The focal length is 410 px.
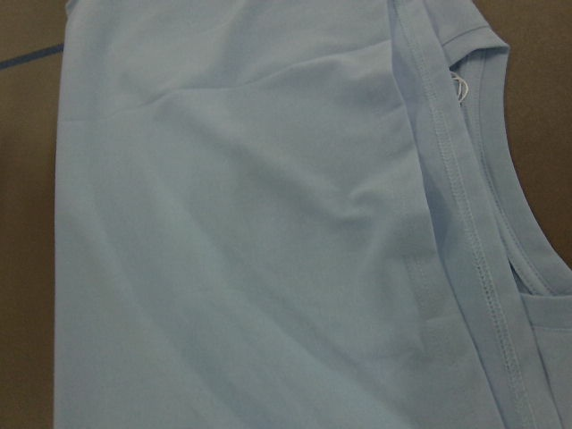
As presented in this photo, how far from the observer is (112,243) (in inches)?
13.32

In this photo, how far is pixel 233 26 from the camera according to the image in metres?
0.35

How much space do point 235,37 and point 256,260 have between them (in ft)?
0.62

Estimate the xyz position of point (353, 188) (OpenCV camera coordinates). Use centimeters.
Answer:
(4.5, -1.7, 28.1)

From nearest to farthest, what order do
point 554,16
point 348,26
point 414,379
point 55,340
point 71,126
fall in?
point 414,379, point 554,16, point 348,26, point 55,340, point 71,126

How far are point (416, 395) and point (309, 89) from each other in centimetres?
22.0

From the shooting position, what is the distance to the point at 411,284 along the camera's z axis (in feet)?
0.83

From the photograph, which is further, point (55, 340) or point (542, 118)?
point (55, 340)

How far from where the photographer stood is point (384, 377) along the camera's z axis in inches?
9.74

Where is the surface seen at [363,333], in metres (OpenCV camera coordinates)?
(0.047, 0.075, 0.257)

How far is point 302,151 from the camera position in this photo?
302 millimetres

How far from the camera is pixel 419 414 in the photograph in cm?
23.7

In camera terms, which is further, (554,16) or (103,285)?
(103,285)

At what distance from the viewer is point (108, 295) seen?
0.33m

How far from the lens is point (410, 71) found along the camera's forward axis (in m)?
0.29

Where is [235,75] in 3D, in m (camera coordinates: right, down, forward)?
(-0.042, -0.113, 0.338)

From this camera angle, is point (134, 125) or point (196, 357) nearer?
point (196, 357)

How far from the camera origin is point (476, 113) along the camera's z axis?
269 mm

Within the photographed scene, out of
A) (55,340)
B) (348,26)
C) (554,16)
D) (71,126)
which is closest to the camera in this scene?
(554,16)

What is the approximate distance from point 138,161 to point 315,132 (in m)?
0.15

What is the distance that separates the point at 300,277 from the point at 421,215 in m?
0.09

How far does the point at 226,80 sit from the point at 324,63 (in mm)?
83

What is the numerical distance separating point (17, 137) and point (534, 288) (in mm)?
464
